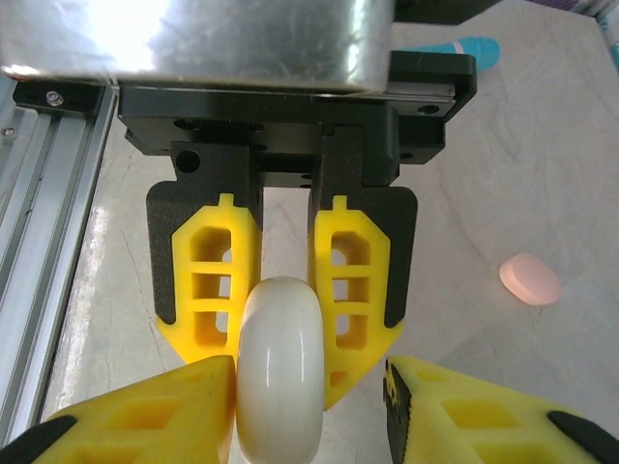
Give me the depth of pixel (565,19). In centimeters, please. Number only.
62
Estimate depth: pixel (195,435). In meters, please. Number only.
0.06
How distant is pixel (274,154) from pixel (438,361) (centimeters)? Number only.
30
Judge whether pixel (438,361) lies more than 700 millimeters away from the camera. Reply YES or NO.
NO
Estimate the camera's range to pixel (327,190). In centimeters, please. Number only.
10
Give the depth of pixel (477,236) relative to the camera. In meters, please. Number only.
0.41
